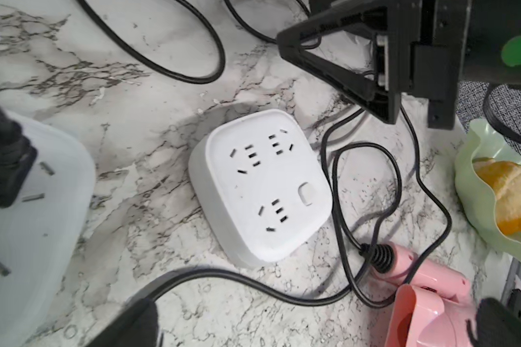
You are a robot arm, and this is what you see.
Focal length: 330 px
If this photo were rotated 90 degrees clockwise, would the black plug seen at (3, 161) end up nearer the bottom or top? top
Which direction, left or right as seen by the camera, moves the black plug horizontally farther from the white socket block seen at (262, 188)? left
